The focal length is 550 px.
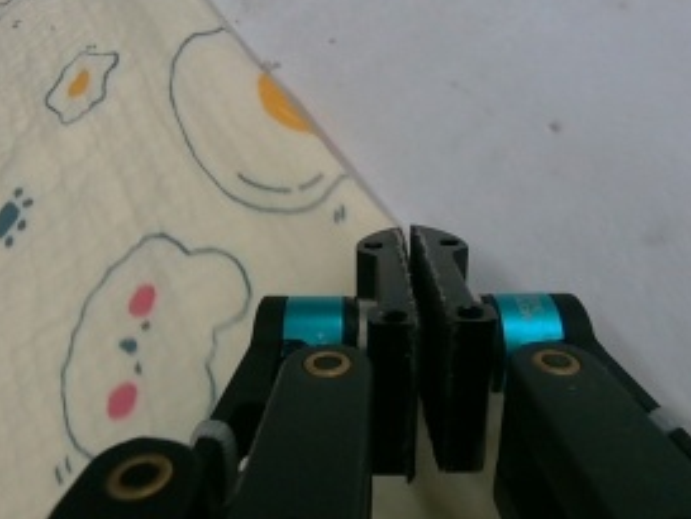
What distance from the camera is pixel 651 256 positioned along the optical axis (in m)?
0.10

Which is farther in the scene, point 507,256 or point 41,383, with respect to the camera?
point 41,383

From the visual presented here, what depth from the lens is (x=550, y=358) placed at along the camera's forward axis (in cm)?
7.0

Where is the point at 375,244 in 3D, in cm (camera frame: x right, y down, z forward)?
(0.5, -0.3, 9.7)

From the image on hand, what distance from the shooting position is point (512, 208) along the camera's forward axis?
0.12 meters

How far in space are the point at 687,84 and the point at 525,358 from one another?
3.20 inches

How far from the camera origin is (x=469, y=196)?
12.0 centimetres

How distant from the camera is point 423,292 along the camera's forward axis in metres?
0.09

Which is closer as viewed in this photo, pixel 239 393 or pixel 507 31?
pixel 239 393

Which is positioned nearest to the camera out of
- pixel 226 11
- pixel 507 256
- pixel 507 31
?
pixel 507 256

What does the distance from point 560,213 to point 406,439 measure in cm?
5.9

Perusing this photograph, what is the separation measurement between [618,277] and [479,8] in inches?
3.13

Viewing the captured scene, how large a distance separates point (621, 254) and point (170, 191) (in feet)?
0.37

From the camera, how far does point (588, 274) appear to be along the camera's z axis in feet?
0.34

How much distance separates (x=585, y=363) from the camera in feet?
0.22

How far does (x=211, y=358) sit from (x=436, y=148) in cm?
7.1

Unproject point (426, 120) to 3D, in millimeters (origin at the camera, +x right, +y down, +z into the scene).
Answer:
(19, -33, 132)

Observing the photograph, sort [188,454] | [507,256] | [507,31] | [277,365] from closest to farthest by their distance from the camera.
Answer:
1. [188,454]
2. [277,365]
3. [507,256]
4. [507,31]

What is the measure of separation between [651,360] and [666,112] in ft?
0.17

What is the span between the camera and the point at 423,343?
0.09 metres

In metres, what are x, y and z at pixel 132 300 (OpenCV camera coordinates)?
(-0.054, 0.010, 0.141)

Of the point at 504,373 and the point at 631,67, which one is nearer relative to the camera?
the point at 504,373

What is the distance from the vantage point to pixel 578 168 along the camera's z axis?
4.48 inches
